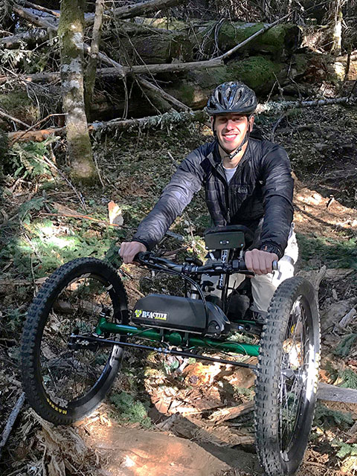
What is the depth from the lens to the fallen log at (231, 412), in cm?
378.1
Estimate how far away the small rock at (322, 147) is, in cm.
1094.5
